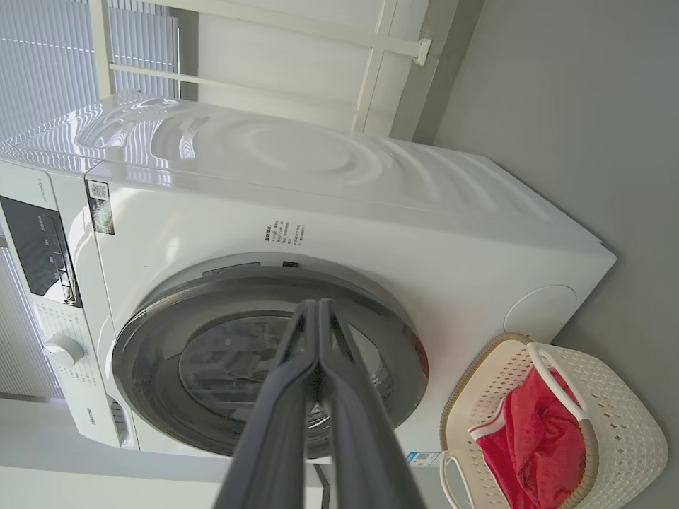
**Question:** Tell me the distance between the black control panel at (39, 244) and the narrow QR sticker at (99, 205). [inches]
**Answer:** My estimate is 4.8 inches.

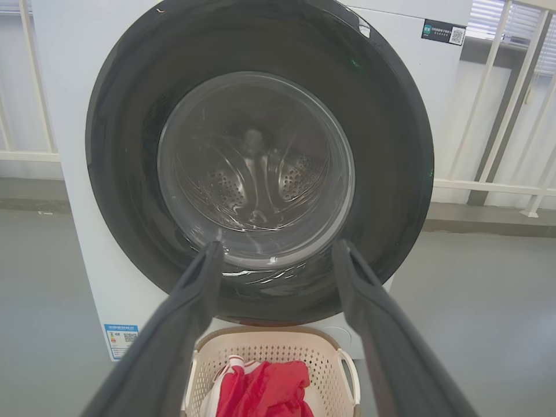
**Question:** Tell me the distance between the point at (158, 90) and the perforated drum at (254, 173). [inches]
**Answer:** My estimate is 7.7 inches.

